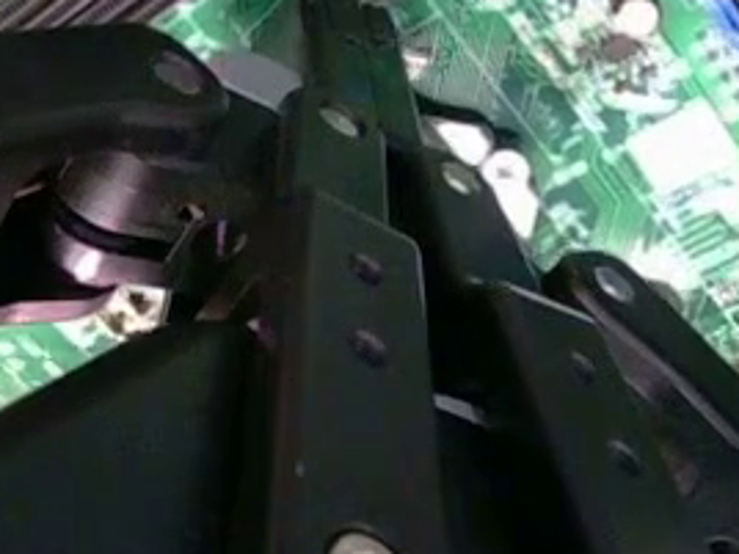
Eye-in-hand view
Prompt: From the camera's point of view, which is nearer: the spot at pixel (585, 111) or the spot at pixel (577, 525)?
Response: The spot at pixel (577, 525).

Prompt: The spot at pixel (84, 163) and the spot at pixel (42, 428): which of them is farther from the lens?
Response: The spot at pixel (84, 163).

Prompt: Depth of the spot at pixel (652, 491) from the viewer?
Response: 89 mm.

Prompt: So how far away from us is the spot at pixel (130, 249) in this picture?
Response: 119 mm.

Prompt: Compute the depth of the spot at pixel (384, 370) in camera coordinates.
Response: 85 mm.

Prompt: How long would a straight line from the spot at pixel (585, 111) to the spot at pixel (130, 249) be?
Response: 78 mm.

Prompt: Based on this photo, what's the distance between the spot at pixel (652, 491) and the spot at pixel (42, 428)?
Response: 46 mm.

